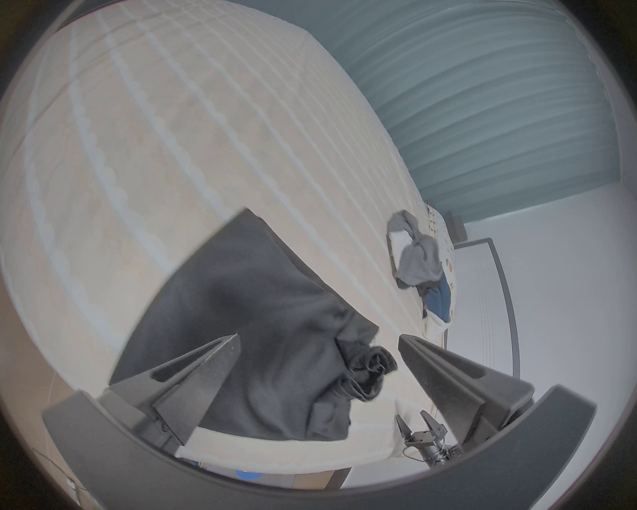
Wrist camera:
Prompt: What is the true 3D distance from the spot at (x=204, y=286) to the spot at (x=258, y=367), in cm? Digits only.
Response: 9.1

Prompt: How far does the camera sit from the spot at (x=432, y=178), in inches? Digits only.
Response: 49.0

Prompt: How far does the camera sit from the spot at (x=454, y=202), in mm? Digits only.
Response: 1304

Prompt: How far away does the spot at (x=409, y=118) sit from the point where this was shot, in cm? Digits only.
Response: 98.5

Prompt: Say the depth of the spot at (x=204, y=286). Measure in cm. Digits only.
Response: 12.7

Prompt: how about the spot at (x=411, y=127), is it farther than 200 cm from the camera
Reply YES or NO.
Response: NO

